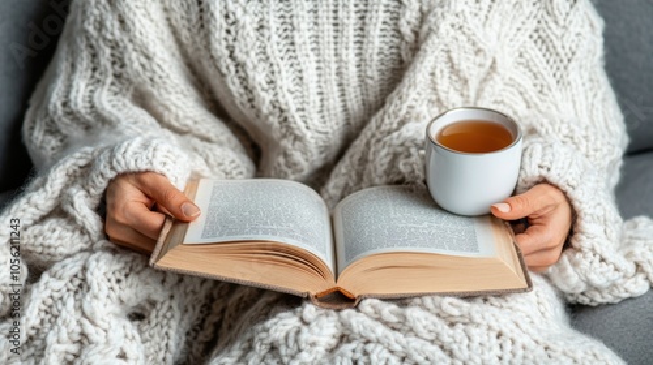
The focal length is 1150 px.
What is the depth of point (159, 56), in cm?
105.8
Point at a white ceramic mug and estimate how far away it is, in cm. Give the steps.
Pixel: (472, 168)
Edge pixels: (456, 213), (489, 110)
Size in the image = √((489 - 456)² + (213 - 110)²) = 108 px
True size ≈ 8.5 cm
Depth = focal length × true size / size in the image = 1150 × 8.5 / 108 = 90.5 cm
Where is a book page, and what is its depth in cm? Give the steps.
Pixel: (405, 226)
Edge pixels: (333, 219), (491, 232)
Size in the image = √((491 - 333)² + (232 - 219)²) = 159 px
True size ≈ 12.8 cm
Depth = focal length × true size / size in the image = 1150 × 12.8 / 159 = 92.6 cm
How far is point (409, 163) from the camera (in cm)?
99.4
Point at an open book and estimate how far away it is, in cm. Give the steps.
Pixel: (338, 244)
Edge pixels: (163, 228), (521, 257)
Size in the image = √((521 - 163)² + (257 - 228)²) = 359 px
True size ≈ 28.3 cm
Depth = focal length × true size / size in the image = 1150 × 28.3 / 359 = 90.7 cm
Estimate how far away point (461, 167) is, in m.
0.897
